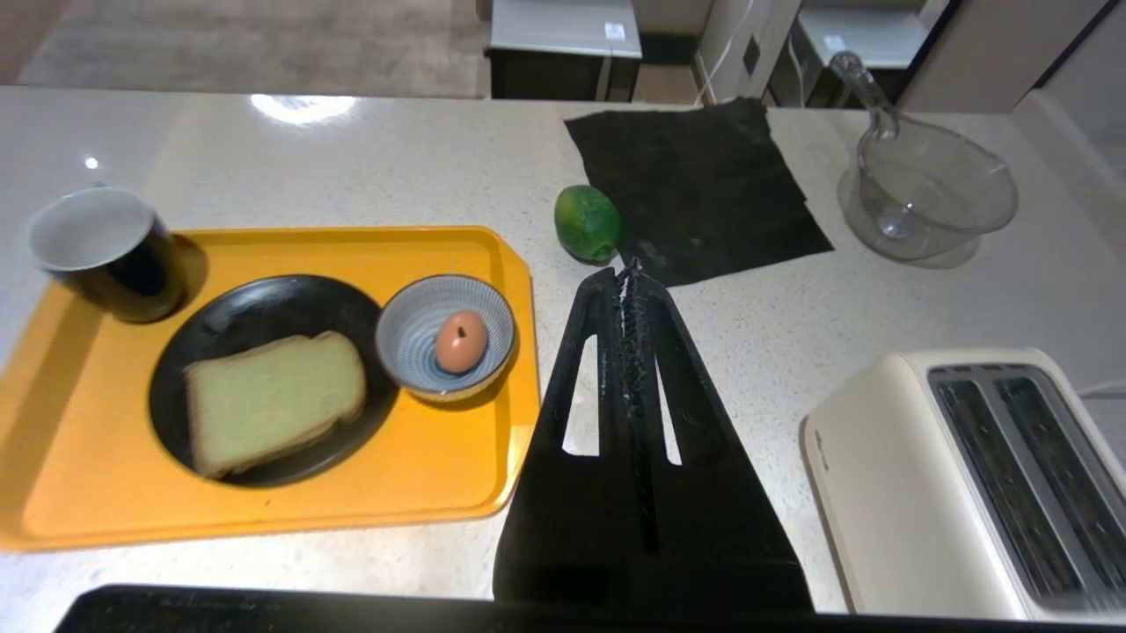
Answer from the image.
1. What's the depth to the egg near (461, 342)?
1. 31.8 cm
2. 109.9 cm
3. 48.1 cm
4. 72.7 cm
3
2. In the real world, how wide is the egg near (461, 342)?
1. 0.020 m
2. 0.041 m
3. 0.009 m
2
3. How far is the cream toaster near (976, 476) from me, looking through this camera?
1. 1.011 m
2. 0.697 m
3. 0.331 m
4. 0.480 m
3
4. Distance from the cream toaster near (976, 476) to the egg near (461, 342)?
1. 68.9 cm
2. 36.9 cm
2
